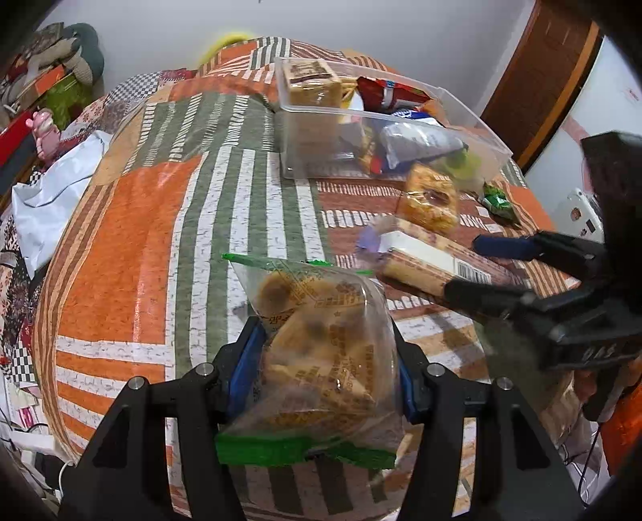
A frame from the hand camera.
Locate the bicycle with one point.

not visible

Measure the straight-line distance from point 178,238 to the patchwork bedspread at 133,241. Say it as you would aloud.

six centimetres

